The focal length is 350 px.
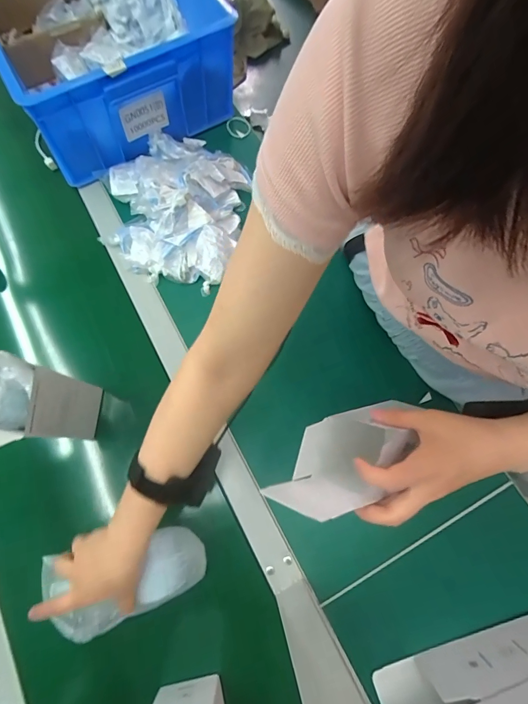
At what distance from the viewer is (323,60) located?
187 millimetres

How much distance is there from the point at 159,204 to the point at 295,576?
55.0 cm

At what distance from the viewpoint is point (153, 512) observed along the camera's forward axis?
332 mm

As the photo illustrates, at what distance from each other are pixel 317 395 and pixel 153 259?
1.073ft

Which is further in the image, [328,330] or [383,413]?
[328,330]

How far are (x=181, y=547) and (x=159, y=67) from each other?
651 millimetres

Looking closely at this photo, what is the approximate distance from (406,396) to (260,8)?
93.02 inches

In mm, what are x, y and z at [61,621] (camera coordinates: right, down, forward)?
(-228, 301, 378)

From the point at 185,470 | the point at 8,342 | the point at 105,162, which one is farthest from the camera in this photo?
the point at 8,342

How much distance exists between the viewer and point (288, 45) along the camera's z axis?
1.950 metres

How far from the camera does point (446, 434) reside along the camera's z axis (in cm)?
31.7

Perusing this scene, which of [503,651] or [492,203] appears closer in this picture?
[492,203]

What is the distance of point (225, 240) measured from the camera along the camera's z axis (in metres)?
0.555

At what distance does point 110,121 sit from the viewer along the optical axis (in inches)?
20.03

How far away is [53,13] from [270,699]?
1.411m

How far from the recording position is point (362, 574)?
45.3cm

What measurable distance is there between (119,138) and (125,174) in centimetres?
5.6

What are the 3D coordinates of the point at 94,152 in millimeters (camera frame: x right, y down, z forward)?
(-279, -326, 538)

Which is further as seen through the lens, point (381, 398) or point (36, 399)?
point (381, 398)

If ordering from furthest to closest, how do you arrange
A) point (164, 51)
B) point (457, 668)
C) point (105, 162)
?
point (105, 162) → point (164, 51) → point (457, 668)

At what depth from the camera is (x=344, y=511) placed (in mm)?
298

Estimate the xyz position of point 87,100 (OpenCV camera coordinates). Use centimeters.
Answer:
(-25.0, -35.5, 46.1)

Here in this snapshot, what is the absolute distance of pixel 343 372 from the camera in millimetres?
531
